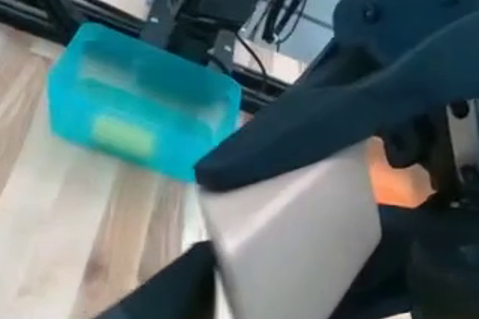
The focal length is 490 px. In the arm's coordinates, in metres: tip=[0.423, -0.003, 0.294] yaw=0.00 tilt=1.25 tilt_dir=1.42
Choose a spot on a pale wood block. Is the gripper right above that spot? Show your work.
Pale wood block: at (292, 265)
Spot straight below the gripper: (307, 261)
Gap right in the image ≈ -0.007 m
Gap up in the image ≈ -0.007 m
Image right, in the arm's axes = (cos(yaw), sin(yaw)) = (cos(0.00), sin(0.00)) = (1.000, 0.000)
Image up, in the arm's axes = (-sin(yaw), cos(yaw)) = (0.000, 1.000)
Move = gap right · image right + gap up · image up = -0.007 · (1.000, 0.000) + (-0.007) · (0.000, 1.000) = (-0.007, -0.007) m
New position = tip + move = (0.423, -0.003) + (-0.007, -0.007) = (0.416, -0.010) m
Length of the move = √((-0.007)² + (-0.007)²) = 0.010 m
Lined up (within 0.02 m)? 0.010 < 0.02, so yes
